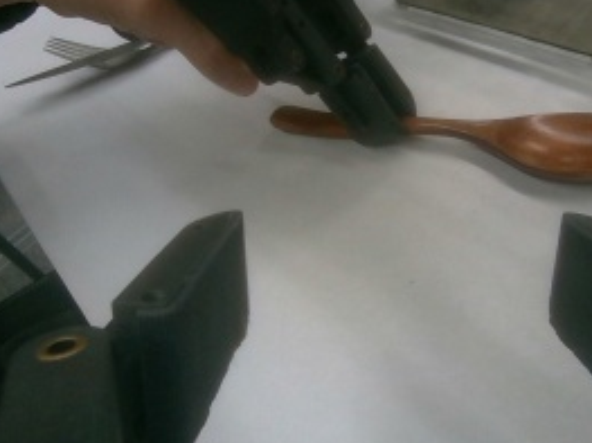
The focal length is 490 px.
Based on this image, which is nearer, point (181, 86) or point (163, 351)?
point (163, 351)

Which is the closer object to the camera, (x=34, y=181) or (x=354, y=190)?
(x=354, y=190)

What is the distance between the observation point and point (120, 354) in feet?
0.23

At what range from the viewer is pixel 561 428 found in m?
0.14

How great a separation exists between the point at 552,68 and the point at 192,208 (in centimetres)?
19.5

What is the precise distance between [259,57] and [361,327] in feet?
0.36

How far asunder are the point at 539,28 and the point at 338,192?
13.5 centimetres

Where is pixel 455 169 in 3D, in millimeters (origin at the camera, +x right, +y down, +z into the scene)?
(73, -24, 215)

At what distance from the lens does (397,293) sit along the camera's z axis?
0.621 feet

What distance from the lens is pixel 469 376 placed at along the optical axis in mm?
162

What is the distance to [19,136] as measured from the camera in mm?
348

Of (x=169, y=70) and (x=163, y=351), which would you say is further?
(x=169, y=70)

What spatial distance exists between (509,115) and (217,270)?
0.19 metres

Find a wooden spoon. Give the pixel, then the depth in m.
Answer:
(581, 145), 0.182 m

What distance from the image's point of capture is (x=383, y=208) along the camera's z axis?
0.708ft

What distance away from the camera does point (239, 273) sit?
0.10 m

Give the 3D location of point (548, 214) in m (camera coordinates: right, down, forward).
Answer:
(0.102, -0.003, 0.187)

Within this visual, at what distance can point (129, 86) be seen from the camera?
13.60 inches
